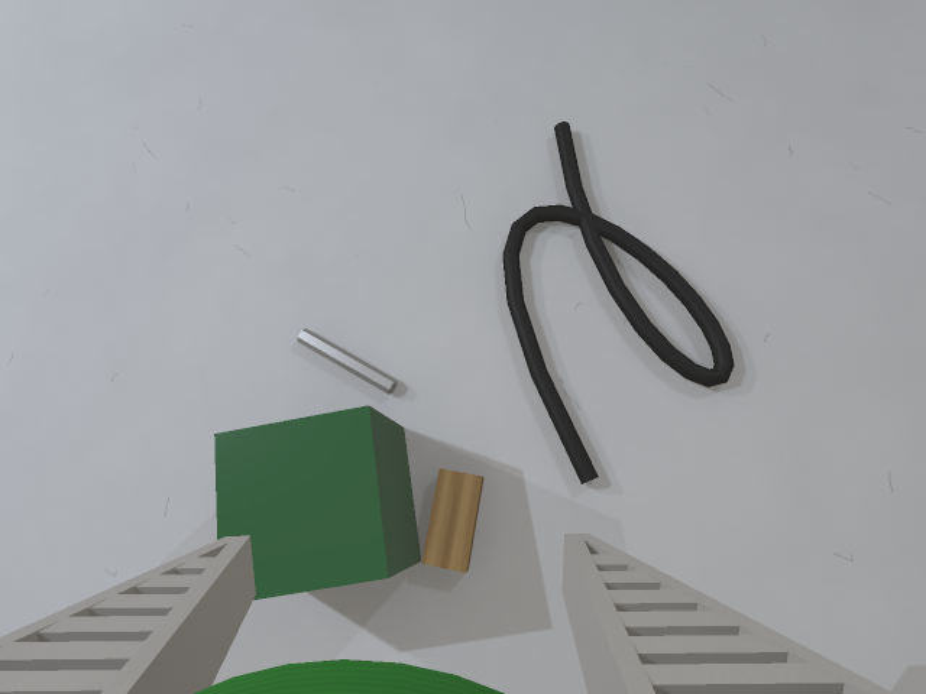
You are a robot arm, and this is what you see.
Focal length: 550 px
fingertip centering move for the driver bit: 3.5cm left, then 1.1cm up
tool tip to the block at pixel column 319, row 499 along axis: 5.4cm
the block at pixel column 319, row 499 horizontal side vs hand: left
